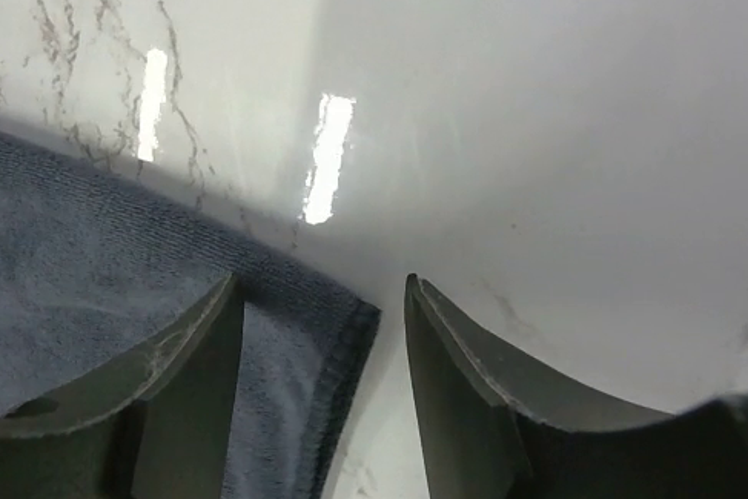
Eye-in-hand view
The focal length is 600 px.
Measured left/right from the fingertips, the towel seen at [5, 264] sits 107 millimeters to the left.
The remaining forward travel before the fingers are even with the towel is 37 millimeters.
